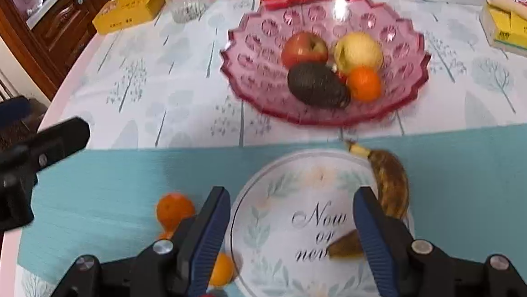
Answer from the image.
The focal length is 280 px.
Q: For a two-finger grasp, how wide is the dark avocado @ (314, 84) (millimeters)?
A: 72 millimeters.
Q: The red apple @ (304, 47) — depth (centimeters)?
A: 36.7 centimeters.
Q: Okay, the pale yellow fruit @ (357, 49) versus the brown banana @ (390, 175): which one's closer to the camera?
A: The brown banana.
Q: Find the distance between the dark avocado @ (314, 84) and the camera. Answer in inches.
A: 13.0 inches.
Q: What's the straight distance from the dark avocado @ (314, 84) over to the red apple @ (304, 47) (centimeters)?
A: 6.8 centimeters.
